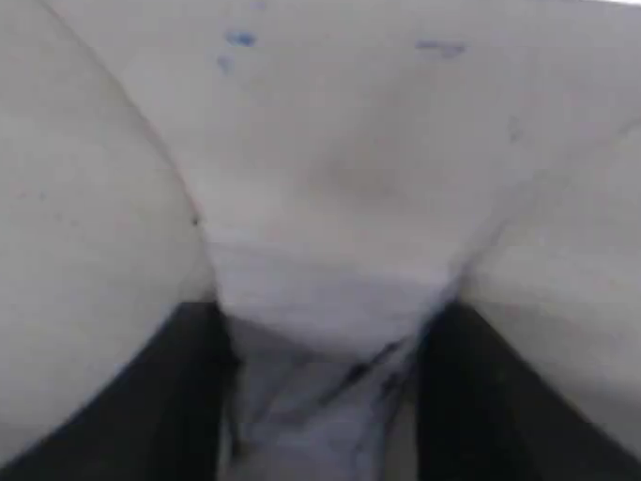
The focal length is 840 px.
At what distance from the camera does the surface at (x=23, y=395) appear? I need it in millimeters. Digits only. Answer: 131
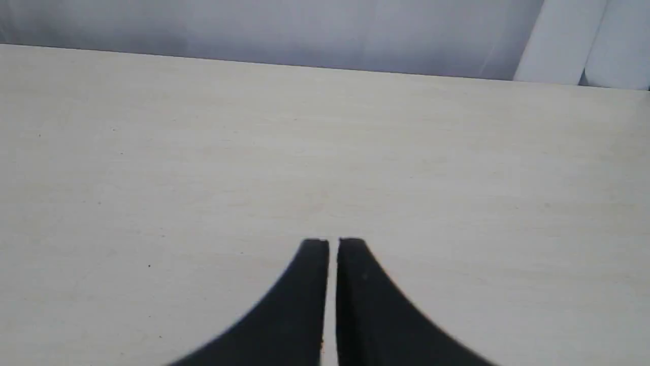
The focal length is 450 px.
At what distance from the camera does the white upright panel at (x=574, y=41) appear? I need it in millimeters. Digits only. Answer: 621
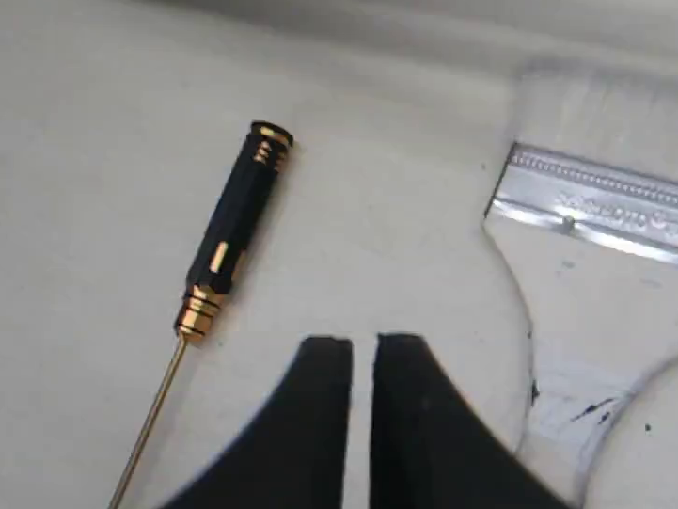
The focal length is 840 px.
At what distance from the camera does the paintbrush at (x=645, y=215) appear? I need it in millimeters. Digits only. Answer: 280
